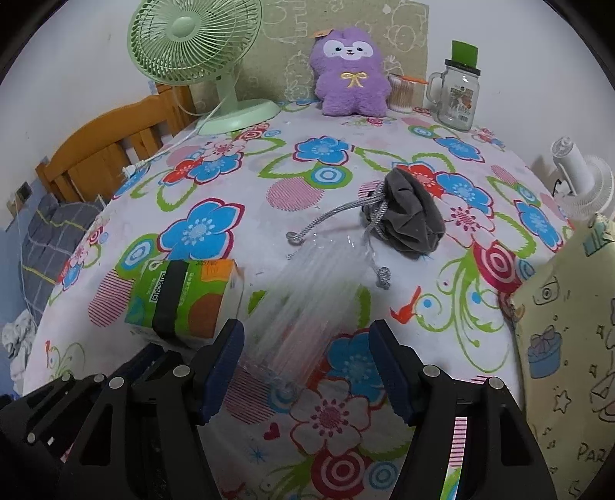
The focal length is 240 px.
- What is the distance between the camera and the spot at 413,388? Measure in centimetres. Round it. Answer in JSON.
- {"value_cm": 7}
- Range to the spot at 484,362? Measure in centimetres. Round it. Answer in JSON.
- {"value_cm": 11}
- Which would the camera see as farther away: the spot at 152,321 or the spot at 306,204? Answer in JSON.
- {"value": "spot at 306,204"}
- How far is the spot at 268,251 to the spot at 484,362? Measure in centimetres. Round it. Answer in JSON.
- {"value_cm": 17}
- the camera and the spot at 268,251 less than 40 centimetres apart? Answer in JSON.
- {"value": true}
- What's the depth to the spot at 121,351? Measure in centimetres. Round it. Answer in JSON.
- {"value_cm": 13}
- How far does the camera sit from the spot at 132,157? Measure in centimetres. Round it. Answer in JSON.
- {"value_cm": 56}
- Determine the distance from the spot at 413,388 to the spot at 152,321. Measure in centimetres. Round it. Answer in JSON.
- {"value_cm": 14}
